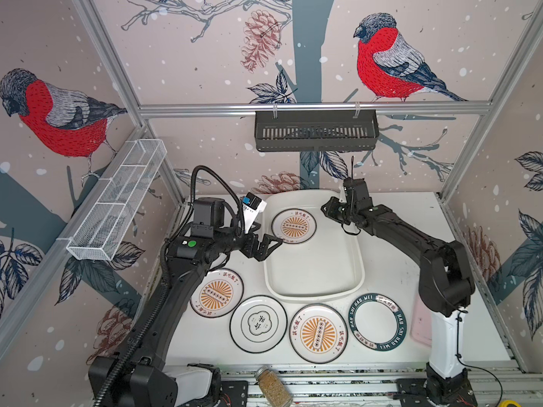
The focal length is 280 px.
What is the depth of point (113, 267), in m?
0.854
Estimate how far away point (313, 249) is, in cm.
106.1
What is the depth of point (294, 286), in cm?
94.4
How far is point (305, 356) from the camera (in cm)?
80.3
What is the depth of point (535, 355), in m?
0.811
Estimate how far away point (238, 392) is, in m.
0.750
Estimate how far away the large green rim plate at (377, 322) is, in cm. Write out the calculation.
True span ~ 17.9 cm
Opposite edges: (348, 322), (406, 322)
Span in the image = 406 - 348 = 58 px
Distance from the camera = focal length * true span / span in the image = 280 * 17.9 / 58 = 86.4 cm
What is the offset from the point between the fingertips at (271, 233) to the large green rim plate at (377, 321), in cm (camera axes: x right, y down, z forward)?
32.5, 28.2, 11.4
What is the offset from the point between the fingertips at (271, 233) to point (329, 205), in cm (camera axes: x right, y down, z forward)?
17.2, -8.2, 10.8
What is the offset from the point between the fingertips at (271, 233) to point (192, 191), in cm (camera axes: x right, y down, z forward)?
-14.8, -9.7, -17.7
